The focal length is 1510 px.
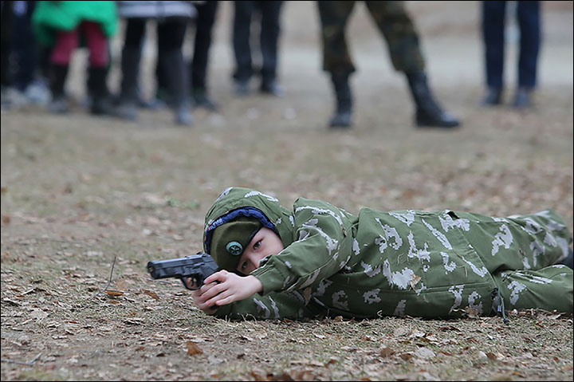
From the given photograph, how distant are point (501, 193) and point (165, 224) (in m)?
3.20

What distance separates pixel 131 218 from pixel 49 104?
6.70 metres

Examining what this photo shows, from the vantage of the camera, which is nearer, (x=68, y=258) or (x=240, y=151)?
(x=68, y=258)

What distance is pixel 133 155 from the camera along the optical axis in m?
14.0

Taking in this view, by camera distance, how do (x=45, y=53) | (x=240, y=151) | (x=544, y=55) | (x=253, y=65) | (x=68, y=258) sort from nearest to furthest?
(x=68, y=258)
(x=240, y=151)
(x=45, y=53)
(x=253, y=65)
(x=544, y=55)

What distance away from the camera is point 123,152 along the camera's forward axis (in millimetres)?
14094

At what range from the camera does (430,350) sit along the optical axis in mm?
5160

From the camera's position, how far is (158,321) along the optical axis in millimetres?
5852

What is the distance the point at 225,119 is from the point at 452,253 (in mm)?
11979

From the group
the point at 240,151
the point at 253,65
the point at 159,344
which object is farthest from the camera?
the point at 253,65

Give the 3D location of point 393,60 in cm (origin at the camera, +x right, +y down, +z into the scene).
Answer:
(108, -132, 1530)

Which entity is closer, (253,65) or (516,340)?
(516,340)

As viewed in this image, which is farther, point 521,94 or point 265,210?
point 521,94

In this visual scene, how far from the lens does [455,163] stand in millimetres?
14000

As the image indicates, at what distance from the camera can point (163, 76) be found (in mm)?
19141

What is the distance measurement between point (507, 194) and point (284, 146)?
4.04 m

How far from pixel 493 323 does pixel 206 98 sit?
13.1 metres

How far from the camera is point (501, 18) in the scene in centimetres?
1800

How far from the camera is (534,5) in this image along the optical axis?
1723cm

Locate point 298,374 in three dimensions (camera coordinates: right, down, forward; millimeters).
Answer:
(34, 547, 4516)

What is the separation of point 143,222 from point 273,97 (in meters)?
10.7

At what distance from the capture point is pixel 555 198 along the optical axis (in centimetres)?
1153

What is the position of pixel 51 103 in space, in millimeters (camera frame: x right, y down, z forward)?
(-2478, -922, 15922)
